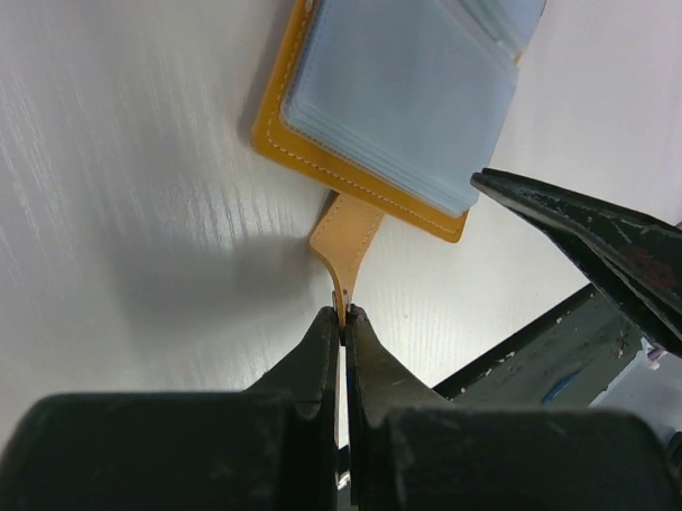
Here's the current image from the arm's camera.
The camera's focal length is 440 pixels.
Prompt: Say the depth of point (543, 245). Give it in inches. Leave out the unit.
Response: 9.9

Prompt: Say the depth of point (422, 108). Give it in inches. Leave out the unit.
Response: 5.8

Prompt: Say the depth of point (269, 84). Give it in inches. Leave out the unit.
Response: 4.7

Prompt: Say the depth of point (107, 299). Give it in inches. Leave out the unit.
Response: 4.4

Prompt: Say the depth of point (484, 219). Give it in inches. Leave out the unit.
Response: 8.1

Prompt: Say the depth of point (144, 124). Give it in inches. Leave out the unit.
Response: 4.2

